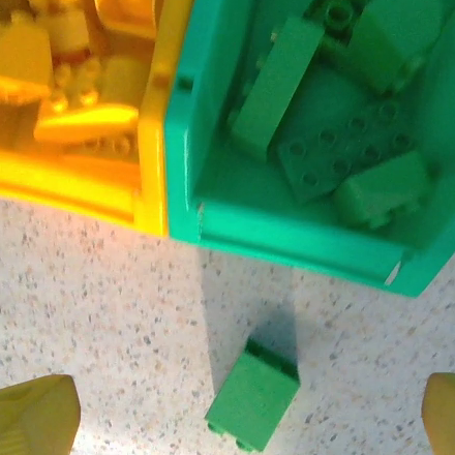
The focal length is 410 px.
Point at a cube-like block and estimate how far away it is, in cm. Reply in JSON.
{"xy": [6, 69], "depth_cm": 17.4}
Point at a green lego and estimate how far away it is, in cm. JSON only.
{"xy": [259, 390], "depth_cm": 19.0}
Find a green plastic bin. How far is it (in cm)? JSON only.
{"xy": [452, 111], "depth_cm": 16.8}
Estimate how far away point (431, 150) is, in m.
0.180
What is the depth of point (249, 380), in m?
0.190
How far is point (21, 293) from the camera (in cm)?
23.4
